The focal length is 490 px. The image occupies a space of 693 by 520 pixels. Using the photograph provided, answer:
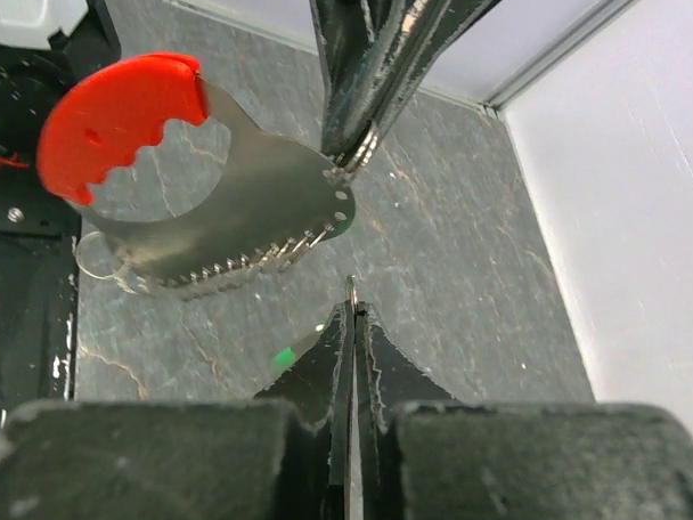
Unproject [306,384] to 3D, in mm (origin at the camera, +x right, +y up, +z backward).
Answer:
(-7, -21, -85)

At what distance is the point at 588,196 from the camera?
0.81 meters

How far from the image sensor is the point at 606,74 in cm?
79.9

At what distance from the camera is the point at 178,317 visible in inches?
17.79

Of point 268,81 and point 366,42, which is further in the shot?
point 268,81

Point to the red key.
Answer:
[257, 204]

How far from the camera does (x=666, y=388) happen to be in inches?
27.30

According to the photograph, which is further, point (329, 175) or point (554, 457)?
point (329, 175)

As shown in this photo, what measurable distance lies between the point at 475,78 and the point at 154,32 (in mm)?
592

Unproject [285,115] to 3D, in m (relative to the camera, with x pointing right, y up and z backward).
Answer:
(-0.077, 0.182, -0.623)

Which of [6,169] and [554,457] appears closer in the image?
[554,457]

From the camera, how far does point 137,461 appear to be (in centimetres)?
3.2

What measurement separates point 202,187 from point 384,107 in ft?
1.33

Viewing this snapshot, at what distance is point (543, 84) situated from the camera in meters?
0.90

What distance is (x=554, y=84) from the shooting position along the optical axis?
0.88 m

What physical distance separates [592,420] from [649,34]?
0.92 m

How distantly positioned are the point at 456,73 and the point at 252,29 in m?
0.41

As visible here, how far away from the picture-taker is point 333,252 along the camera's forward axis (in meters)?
0.58
